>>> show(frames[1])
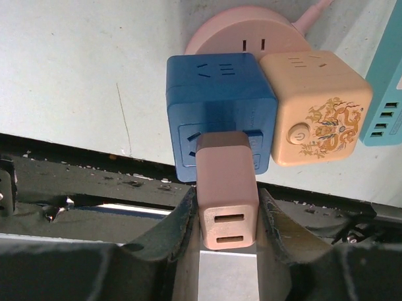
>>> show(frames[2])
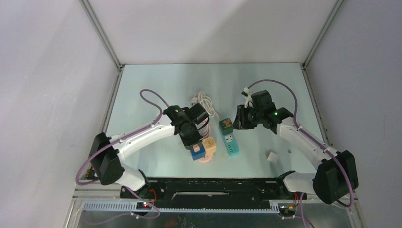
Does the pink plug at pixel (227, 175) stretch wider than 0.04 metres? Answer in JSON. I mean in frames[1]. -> {"result": false}
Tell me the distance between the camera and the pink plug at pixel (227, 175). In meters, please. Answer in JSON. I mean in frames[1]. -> {"result_m": 0.121}
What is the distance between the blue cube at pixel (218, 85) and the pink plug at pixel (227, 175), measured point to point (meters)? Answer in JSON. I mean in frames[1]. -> {"result_m": 0.054}
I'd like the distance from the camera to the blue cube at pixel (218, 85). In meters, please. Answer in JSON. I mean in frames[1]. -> {"result_m": 0.150}
